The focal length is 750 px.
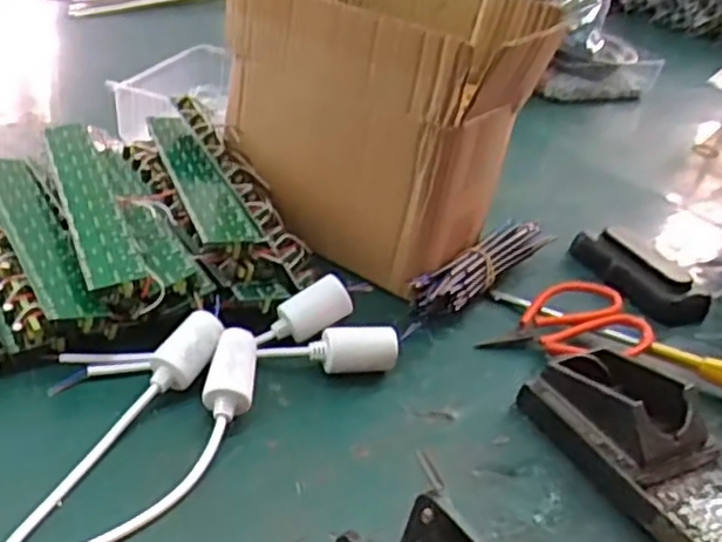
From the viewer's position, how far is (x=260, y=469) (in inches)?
15.73

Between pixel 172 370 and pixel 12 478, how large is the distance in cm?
10.5

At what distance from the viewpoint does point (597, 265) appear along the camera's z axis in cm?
63.7

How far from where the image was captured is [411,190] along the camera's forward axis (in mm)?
510

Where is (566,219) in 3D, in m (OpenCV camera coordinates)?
(0.172, -0.043, 0.671)

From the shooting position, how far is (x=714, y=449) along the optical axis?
458mm

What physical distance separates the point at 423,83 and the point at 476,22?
134mm

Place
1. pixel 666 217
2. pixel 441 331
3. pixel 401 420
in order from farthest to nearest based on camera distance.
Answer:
pixel 666 217, pixel 441 331, pixel 401 420

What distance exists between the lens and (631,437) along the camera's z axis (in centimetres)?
43.2

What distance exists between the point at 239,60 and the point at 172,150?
0.089 meters

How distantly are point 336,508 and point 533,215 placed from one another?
39.4 centimetres

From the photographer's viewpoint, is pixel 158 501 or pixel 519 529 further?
pixel 519 529

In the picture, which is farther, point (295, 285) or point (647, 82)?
point (647, 82)

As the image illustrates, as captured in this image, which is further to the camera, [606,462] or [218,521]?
[606,462]

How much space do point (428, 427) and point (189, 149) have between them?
0.285m

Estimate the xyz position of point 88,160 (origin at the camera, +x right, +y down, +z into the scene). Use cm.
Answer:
(-20.0, -8.2, 52.9)

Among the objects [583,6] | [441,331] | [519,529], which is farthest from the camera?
[583,6]

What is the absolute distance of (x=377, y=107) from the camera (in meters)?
0.497

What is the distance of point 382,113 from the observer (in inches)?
19.57

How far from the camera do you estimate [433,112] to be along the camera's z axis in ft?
1.556

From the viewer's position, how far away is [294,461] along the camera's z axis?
410mm

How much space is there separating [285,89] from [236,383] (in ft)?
0.731

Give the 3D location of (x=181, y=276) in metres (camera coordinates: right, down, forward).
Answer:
(-0.112, 0.003, 0.453)
